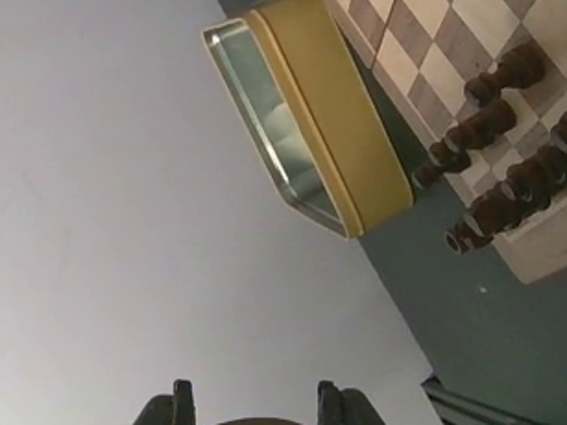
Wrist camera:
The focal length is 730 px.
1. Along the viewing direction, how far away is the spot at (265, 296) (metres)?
0.81 metres
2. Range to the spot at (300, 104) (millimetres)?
495 millimetres
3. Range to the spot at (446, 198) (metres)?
0.49 metres
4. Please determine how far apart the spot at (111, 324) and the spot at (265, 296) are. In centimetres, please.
17 centimetres
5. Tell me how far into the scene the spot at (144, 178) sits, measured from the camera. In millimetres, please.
811 millimetres
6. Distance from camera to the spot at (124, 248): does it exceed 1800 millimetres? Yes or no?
no
